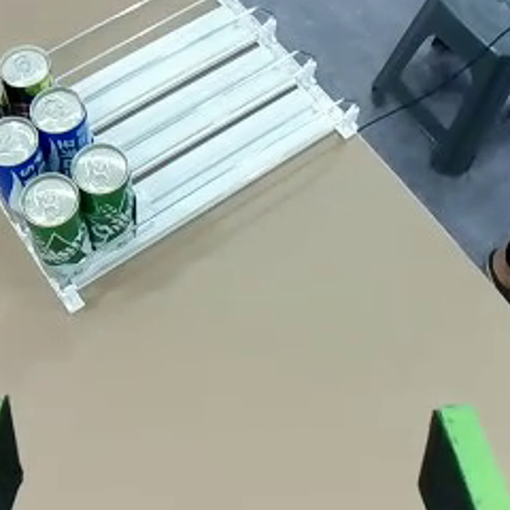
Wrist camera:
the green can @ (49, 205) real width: 46 mm
